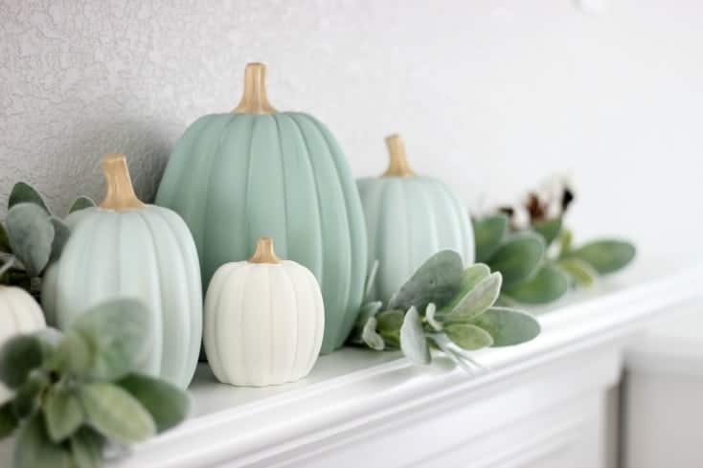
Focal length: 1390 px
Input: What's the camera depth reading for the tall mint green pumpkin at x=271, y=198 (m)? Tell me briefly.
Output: 1.172 m from the camera.
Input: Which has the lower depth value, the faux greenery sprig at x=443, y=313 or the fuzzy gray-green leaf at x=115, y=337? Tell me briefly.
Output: The closer one is the fuzzy gray-green leaf.
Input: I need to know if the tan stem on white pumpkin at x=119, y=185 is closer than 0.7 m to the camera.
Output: nope
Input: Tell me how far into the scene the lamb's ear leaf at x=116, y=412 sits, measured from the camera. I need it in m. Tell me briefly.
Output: About 0.909 m from the camera.
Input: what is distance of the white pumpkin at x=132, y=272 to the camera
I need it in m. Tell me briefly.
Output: I'd say 1.028 m.
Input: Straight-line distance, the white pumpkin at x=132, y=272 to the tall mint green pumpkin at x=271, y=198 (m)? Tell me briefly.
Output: Approximately 0.181 m.
